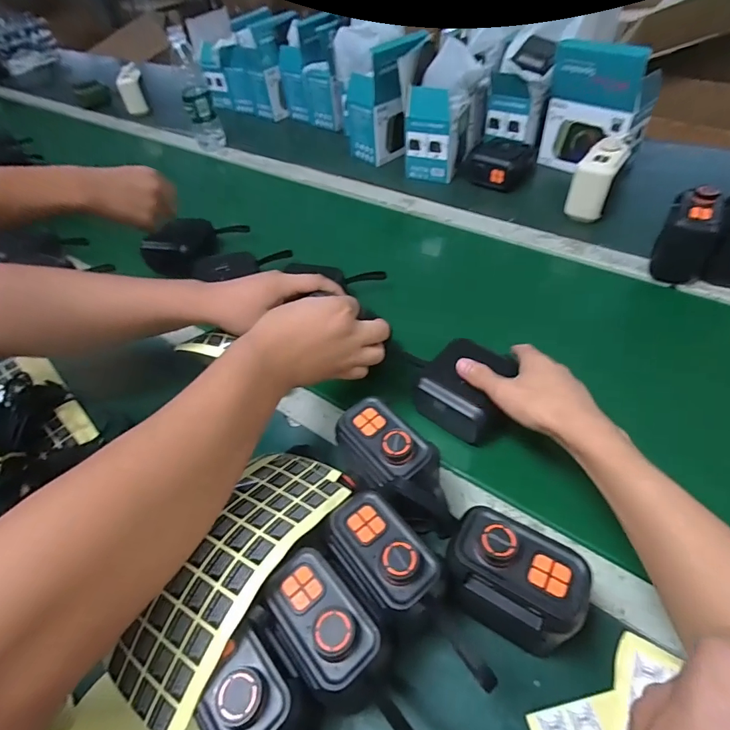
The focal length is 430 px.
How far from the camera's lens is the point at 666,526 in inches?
10.32

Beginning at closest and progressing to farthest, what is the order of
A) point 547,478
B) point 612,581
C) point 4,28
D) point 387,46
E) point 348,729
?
point 348,729, point 612,581, point 547,478, point 387,46, point 4,28

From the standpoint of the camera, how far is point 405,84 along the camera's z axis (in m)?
0.719

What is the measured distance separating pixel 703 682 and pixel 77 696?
0.391 meters

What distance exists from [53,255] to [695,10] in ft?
6.358

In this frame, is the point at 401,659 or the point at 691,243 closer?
the point at 401,659

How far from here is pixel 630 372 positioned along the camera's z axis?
28.77 inches

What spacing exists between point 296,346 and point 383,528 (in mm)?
157

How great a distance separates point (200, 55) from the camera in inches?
41.43

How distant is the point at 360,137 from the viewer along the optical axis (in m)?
0.853

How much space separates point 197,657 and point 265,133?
113.6 cm

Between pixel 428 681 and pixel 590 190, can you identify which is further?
pixel 590 190

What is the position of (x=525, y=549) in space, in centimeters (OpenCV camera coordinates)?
(10.5, 12.1, 28.3)

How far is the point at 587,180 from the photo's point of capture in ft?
2.101

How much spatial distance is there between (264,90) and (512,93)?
60.4 cm

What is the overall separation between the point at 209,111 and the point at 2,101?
1.228m

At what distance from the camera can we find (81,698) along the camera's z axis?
1.040 ft

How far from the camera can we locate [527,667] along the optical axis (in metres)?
0.317

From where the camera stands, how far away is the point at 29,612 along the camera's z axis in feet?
0.589

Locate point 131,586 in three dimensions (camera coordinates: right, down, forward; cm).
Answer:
(-11.7, 11.1, 21.6)

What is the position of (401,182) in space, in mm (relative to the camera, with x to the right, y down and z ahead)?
(80, -404, 958)

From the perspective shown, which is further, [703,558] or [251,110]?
[251,110]

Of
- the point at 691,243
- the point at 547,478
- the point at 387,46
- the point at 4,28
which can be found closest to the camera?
the point at 547,478
